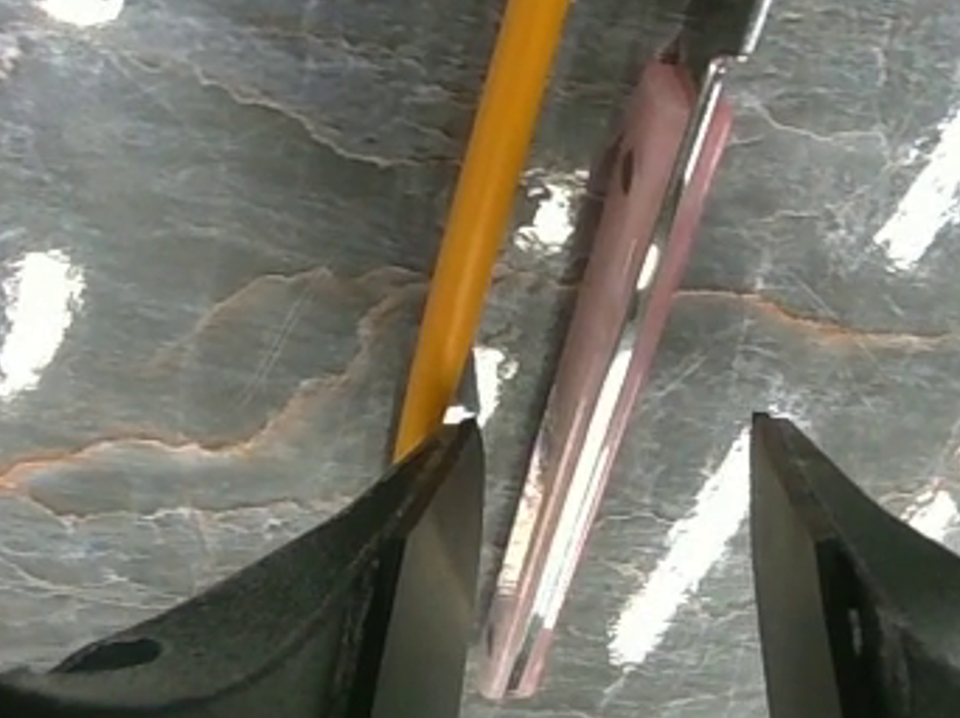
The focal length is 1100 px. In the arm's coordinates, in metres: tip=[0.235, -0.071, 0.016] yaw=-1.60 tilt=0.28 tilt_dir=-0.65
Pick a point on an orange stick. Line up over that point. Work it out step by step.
Orange stick: at (520, 54)
Going straight down, the gripper lands at: (608, 428)
Gap right in the picture ~ -0.009 m
Gap up in the picture ~ 0.058 m
Picture right, in the arm's axes = (cos(yaw), sin(yaw)) = (cos(-1.60), sin(-1.60)) = (-0.029, -1.000)
Picture up, in the arm's axes = (-sin(yaw), cos(yaw)) = (1.000, -0.029)
Move = gap right * picture right + gap up * picture up = -0.009 * (-0.029, -1.000) + 0.058 * (1.000, -0.029) = (0.058, 0.007) m
New position = tip + move = (0.235, -0.071) + (0.058, 0.007) = (0.293, -0.064) m
Length of the move = sqrt(0.058**2 + 0.007**2) = 0.058 m
Lined up already (within 0.02 m)? 0.058 >= 0.02, so no
